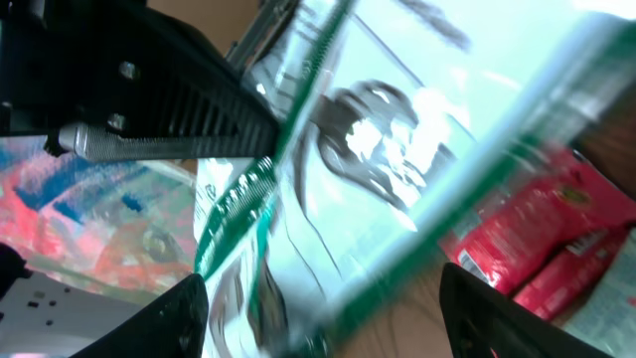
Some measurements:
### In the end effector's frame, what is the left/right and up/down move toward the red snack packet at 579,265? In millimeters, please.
right 219 mm / down 105 mm

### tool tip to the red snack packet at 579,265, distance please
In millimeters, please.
roughly 280 mm

